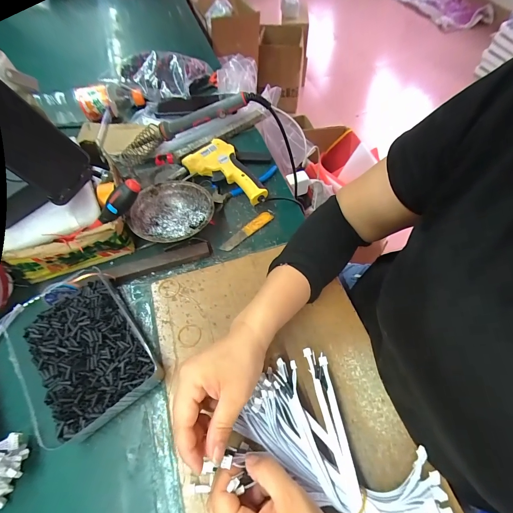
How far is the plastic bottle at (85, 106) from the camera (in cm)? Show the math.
Edge pixels: (40, 110), (146, 96)
Real size across the line of sight ≈ 22.3 cm
Apparent size = sqrt((146 - 40)^2 + (110 - 96)^2) = 107 px
Focal length ≈ 280 px
Distance = focal length * real size / apparent size = 280 * 22.3 / 107 = 58.4 cm
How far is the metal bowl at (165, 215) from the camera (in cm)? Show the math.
Edge pixels: (128, 212), (214, 212)
Real size across the line of sight ≈ 13.3 cm
Apparent size = 214 - 128 = 86 px
Distance = focal length * real size / apparent size = 280 * 13.3 / 86 = 43.3 cm
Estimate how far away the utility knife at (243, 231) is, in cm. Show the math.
Edge pixels: (221, 250), (271, 212)
Real size across the line of sight ≈ 10.0 cm
Apparent size = sqrt((271 - 221)^2 + (250 - 212)^2) = 63 px
Distance = focal length * real size / apparent size = 280 * 10.0 / 63 = 44.4 cm
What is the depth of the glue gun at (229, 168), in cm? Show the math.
Edge pixels: (185, 156), (267, 197)
Real size across the line of sight ≈ 15.9 cm
Apparent size = sqrt((267 - 185)^2 + (197 - 156)^2) = 92 px
Distance = focal length * real size / apparent size = 280 * 15.9 / 92 = 48.4 cm
